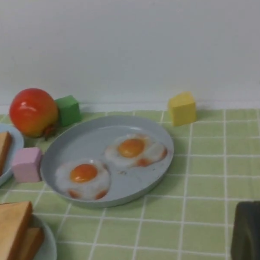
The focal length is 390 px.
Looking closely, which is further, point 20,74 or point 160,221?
point 20,74

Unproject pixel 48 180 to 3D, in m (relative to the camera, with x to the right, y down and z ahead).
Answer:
(-0.110, 0.069, 0.522)

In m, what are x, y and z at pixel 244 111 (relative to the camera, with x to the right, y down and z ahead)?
(0.176, -0.028, 0.614)

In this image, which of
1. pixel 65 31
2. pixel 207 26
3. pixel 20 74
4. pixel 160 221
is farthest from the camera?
pixel 20 74

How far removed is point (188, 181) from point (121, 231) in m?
0.11

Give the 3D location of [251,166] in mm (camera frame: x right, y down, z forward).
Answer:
(156, 48, 512)

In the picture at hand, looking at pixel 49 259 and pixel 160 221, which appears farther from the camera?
pixel 160 221

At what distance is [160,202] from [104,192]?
72 mm

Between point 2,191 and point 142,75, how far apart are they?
0.934ft

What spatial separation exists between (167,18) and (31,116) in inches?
9.72

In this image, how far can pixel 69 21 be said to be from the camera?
0.60 m

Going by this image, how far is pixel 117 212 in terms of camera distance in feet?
1.56

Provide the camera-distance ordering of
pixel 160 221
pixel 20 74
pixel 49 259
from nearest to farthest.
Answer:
pixel 49 259 < pixel 160 221 < pixel 20 74

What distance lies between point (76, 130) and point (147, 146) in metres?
0.12

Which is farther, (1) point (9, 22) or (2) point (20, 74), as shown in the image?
(2) point (20, 74)

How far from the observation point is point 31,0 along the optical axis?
1.950 feet

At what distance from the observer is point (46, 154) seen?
55.3cm

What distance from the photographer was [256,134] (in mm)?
564

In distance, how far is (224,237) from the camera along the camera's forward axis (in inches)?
16.88

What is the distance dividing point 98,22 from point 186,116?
0.643ft

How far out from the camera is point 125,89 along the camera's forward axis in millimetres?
660

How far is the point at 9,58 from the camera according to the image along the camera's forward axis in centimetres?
66.4

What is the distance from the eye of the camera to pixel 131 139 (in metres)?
0.57
